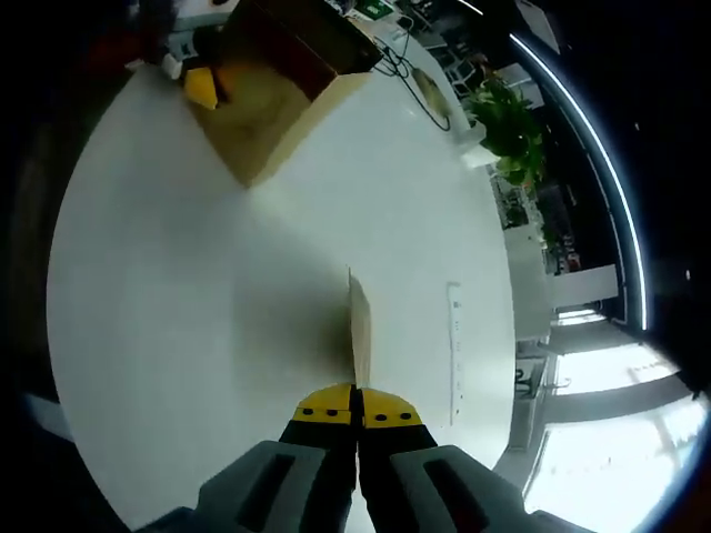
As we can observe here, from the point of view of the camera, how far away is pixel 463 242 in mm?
528

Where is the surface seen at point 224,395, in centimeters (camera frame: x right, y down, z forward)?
(-11.6, 10.0, 14.9)

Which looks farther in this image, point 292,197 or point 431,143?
point 431,143

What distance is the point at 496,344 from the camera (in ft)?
1.999

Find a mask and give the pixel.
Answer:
(358, 333)

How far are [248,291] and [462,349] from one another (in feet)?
1.378

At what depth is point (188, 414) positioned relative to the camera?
0.121 m

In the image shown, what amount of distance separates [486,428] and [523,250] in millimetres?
771

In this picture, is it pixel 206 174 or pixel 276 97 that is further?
pixel 206 174

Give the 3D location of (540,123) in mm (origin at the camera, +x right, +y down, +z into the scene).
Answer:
(4281, -3708, 3695)

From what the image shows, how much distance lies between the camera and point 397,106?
0.445m

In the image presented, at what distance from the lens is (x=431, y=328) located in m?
0.371

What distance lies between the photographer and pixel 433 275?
1.310ft

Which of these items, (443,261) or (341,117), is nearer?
(341,117)

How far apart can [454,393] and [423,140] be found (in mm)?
570

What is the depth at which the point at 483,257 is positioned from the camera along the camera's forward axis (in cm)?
62.1

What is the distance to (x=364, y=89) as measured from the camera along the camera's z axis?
369mm

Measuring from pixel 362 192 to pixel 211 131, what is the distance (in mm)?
209
